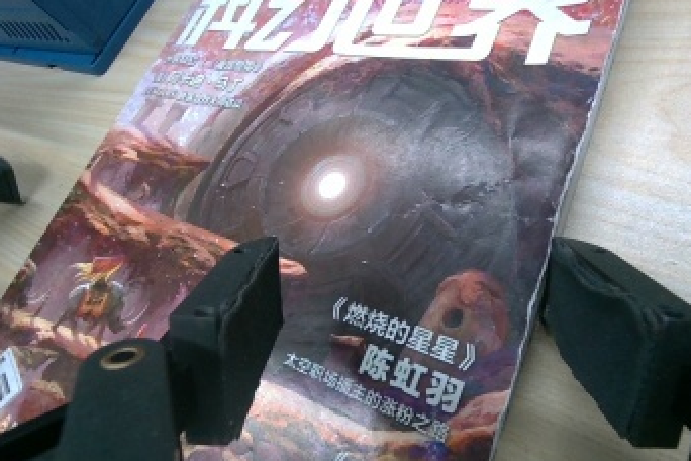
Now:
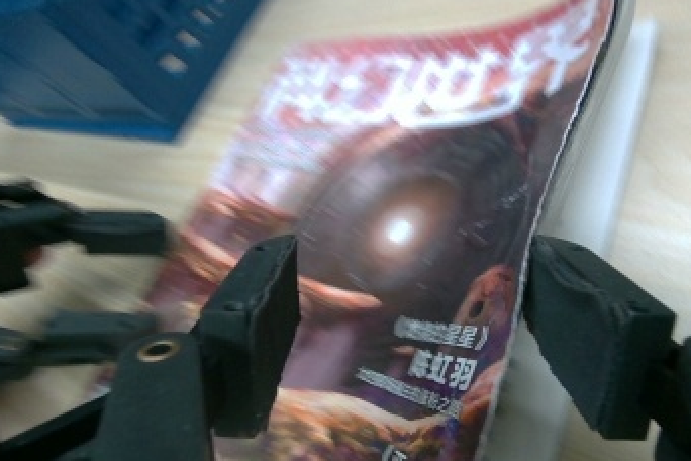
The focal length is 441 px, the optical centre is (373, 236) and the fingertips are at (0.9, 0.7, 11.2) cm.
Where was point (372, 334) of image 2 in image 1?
[297, 310]
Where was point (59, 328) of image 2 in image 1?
out of view
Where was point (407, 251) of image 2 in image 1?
[340, 212]
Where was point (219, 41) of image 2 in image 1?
out of view
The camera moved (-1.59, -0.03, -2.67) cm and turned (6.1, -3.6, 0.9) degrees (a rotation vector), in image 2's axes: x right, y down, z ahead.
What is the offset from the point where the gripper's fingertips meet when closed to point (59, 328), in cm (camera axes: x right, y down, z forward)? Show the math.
Same point in image 1: out of view, so can't triangulate
Depth ≈ 16.2 cm
Right of the camera ≈ -11.7 cm
Down from the camera ≈ 3.4 cm
Offset = (right, down, depth) − fingertips = (-11.7, 3.4, 16.2) − (0.9, 0.7, 11.2) = (-12.6, 2.7, 5.0) cm
Would the fingertips close on that exact spot? no
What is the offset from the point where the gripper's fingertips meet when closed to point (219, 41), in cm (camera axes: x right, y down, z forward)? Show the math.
Same point in image 1: out of view, so can't triangulate
Depth ≈ 28.4 cm
Right of the camera ≈ -10.0 cm
Down from the camera ≈ -12.7 cm
Offset = (right, down, depth) − fingertips = (-10.0, -12.7, 28.4) − (0.9, 0.7, 11.2) = (-10.9, -13.4, 17.2) cm
Would the fingertips close on that exact spot? no
